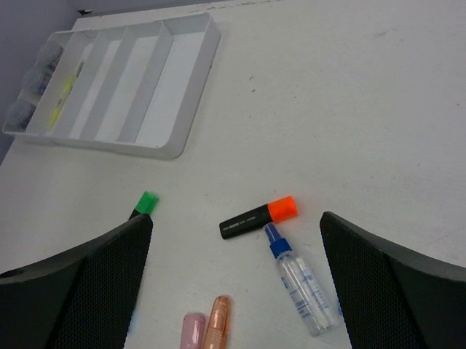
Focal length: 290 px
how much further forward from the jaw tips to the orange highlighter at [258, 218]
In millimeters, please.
113 mm.

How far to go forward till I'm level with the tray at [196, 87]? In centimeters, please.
34.4 cm.

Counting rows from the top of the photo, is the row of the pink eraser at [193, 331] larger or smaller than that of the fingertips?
Larger.

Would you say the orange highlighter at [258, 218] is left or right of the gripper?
Right.

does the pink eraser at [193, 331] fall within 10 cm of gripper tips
Nope.

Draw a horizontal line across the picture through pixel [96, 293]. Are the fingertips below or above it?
Above.

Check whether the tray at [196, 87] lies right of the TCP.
Nope.

